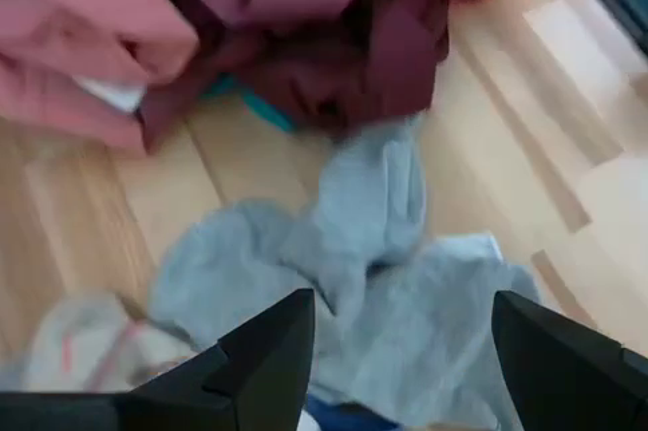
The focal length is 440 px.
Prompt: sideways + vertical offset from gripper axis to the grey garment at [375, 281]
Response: 0.2in to the left, 1.4in down

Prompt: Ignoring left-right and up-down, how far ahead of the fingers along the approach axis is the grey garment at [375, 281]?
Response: 3.5in

